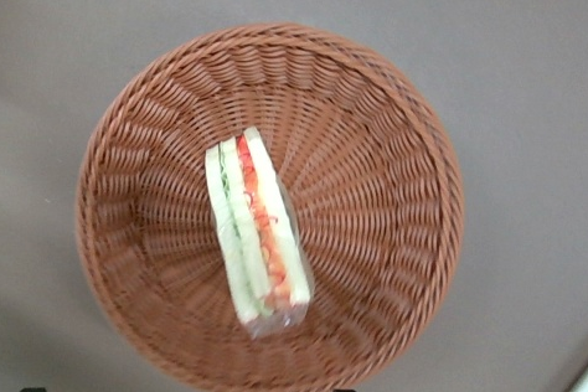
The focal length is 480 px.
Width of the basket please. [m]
about 0.288 metres
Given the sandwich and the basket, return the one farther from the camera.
the basket
